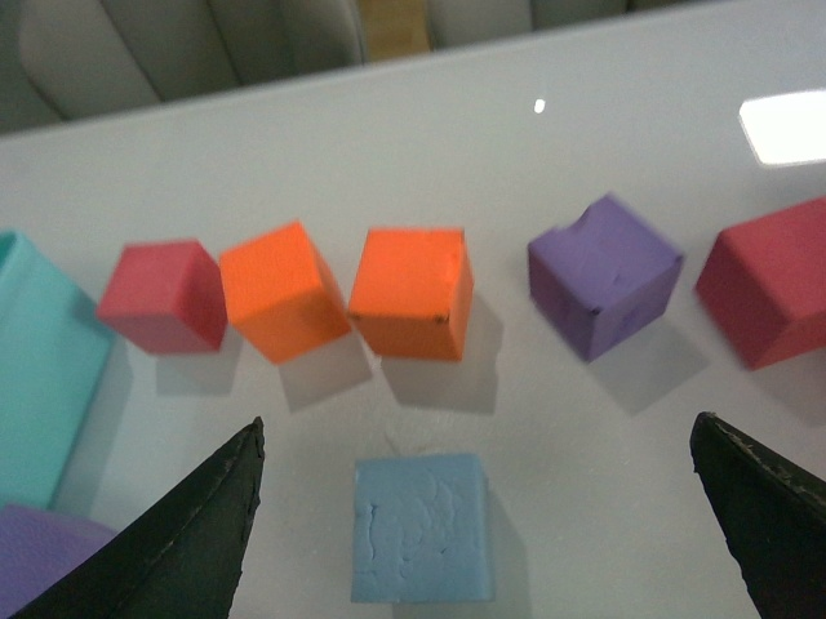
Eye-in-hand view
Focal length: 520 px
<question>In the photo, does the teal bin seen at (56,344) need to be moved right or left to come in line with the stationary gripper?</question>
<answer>right</answer>
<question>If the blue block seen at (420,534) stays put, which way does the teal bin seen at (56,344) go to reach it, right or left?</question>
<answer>right</answer>
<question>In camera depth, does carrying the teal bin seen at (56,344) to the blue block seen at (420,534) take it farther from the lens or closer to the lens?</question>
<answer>closer</answer>
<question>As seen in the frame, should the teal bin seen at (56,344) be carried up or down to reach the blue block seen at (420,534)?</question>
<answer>down</answer>
